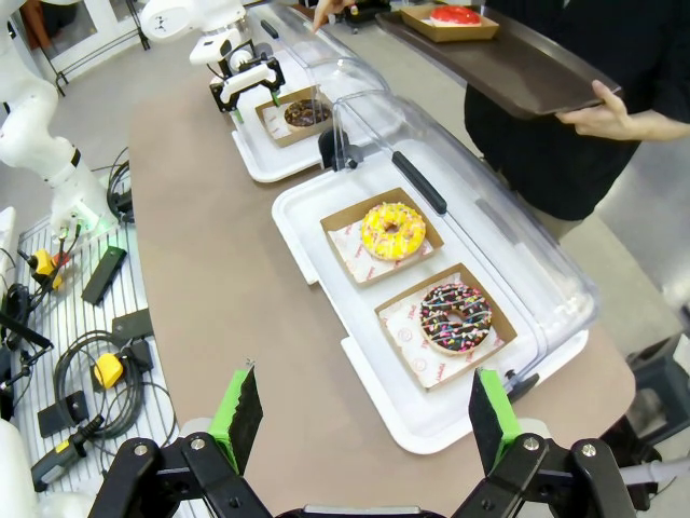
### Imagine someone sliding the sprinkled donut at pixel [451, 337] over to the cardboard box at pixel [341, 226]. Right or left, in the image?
left

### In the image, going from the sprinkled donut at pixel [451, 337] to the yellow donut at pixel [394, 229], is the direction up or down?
up

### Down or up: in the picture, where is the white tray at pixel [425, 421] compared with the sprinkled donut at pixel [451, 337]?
down

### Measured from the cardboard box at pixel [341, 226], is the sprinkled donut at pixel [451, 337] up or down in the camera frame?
down

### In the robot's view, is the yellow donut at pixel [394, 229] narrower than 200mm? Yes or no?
yes

